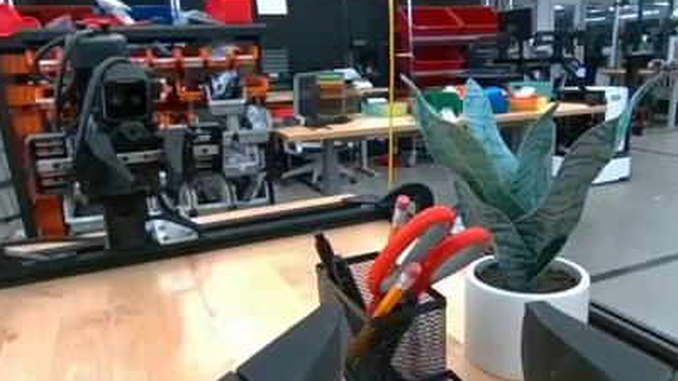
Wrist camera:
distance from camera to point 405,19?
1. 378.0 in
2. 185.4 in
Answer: 2
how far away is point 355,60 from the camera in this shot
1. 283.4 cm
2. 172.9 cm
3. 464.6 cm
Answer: 3
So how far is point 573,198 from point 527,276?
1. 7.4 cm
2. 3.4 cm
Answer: 1
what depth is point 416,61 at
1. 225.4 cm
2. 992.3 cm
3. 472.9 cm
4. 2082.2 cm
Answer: 3
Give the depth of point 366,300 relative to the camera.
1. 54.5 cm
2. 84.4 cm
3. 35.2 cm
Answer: 3
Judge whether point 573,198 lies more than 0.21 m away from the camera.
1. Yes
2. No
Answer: 1
